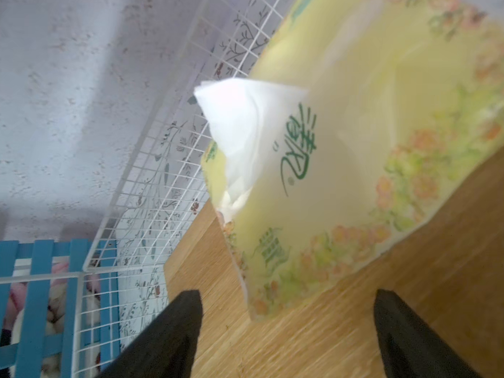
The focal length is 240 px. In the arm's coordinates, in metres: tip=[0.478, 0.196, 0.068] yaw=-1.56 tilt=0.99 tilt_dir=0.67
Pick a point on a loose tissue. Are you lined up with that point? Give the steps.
Loose tissue: pixel (243, 132)
Spot straight below the gripper: (291, 305)
Error right in the image ≈ -0.017 m
Error up in the image ≈ 0.069 m
Image right, in the arm's axes = (cos(yaw), sin(yaw)) = (cos(-1.56), sin(-1.56)) = (0.011, -1.000)
Image up, in the arm's axes = (-sin(yaw), cos(yaw)) = (1.000, 0.011)
Move = error right * image right + error up * image up = -0.017 * (0.011, -1.000) + 0.069 * (1.000, 0.011) = (0.069, 0.018) m
Target = tip + move = (0.478, 0.196) + (0.069, 0.018) = (0.547, 0.214) m
Length of the move = sqrt(0.069^2 + 0.018^2) = 0.071 m
Lined up (within 0.02 m)? 0.071 >= 0.02, so no
